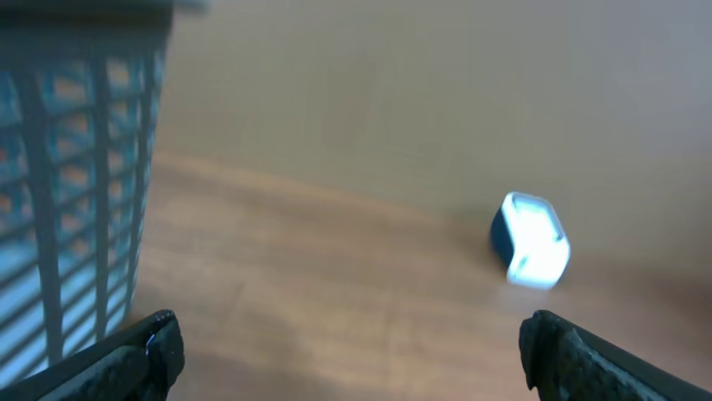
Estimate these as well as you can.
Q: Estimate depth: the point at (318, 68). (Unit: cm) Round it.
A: The point at (318, 68) sits about 57 centimetres away.
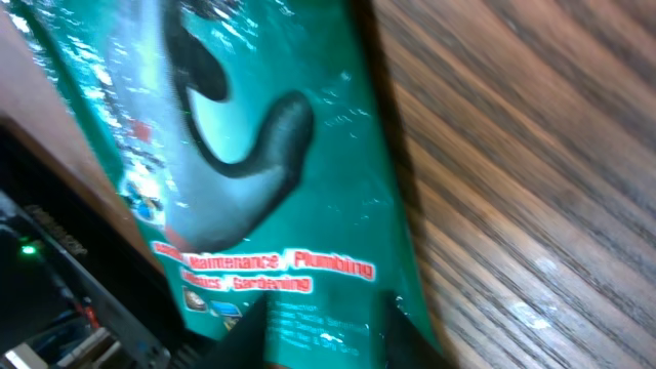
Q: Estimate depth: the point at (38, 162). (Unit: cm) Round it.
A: The point at (38, 162) sits about 22 centimetres away.
